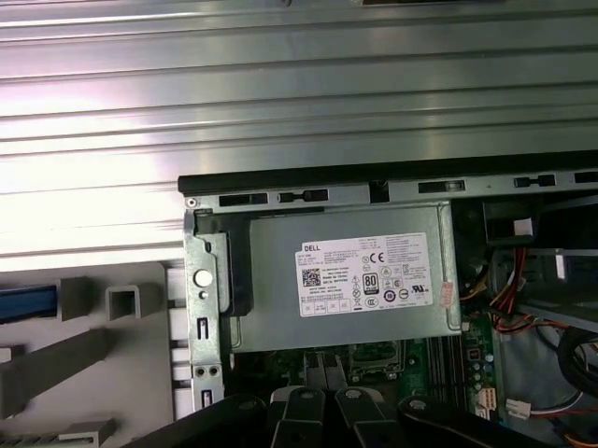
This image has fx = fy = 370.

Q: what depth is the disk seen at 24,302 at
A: I'd say 11.3 inches.
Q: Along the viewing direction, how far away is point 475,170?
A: About 8.2 inches.
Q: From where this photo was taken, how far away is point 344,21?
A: Close to 15.2 inches.
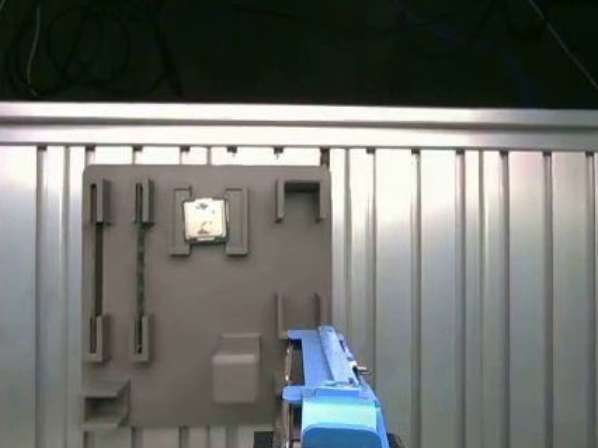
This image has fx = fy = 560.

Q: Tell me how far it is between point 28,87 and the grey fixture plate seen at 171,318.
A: 41.9 inches or so.
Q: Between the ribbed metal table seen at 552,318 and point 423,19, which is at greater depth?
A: point 423,19
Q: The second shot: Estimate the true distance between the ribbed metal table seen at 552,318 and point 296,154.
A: About 10.5 inches, straight-line.
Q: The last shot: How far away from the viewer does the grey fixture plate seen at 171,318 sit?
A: Close to 18.0 inches.
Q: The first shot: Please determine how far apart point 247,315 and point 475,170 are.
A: Estimated: 6.0 inches.
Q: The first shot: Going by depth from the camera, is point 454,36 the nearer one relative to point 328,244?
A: no
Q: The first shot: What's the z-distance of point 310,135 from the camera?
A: Looks like 14.9 inches.
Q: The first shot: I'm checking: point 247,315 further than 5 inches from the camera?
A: yes
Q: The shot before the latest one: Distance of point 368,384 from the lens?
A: Maybe 13.6 inches.
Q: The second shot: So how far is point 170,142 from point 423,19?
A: 41.6 inches
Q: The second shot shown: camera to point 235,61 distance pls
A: 52.0 inches from the camera.
